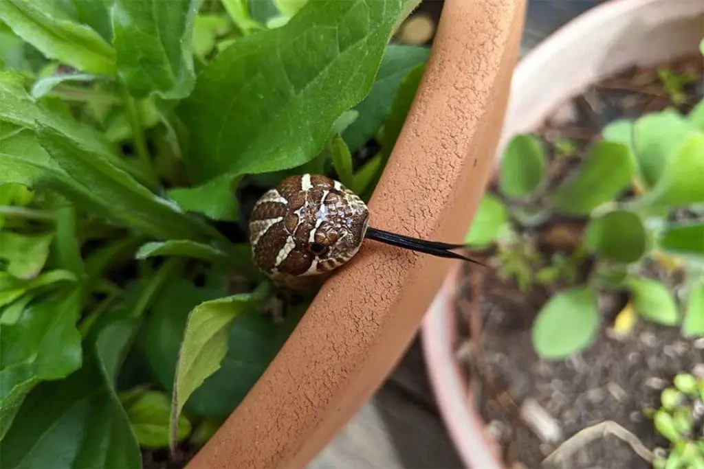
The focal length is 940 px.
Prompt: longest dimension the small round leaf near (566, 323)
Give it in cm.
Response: 2.7 centimeters.

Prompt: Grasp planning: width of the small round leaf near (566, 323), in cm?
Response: 1.9 centimeters.

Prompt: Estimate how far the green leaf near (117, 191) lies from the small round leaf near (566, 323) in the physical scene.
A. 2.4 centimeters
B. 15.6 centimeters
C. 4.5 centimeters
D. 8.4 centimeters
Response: B.

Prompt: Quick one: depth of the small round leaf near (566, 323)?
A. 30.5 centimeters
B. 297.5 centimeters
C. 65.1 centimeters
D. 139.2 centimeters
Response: A.

